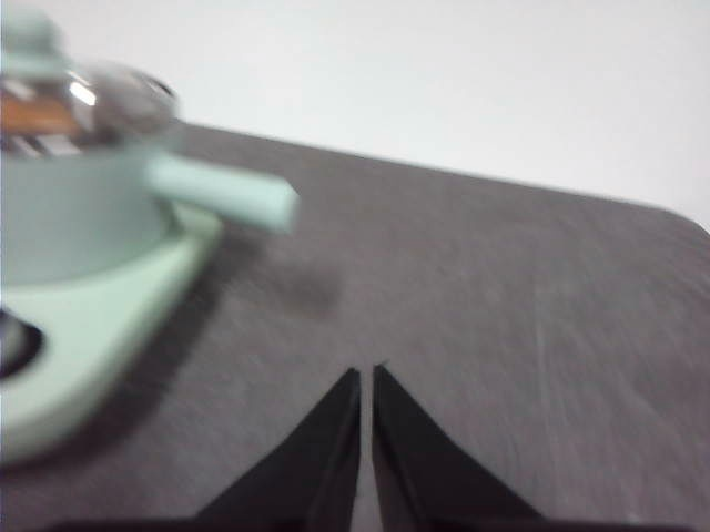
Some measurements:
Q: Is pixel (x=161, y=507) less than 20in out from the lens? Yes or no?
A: yes
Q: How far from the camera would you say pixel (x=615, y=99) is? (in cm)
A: 65.5cm
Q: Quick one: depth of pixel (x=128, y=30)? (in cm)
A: 67.2cm
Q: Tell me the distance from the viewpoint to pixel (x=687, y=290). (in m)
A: 0.524m
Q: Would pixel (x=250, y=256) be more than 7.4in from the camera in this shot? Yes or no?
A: yes
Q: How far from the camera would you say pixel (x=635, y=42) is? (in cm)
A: 61.9cm
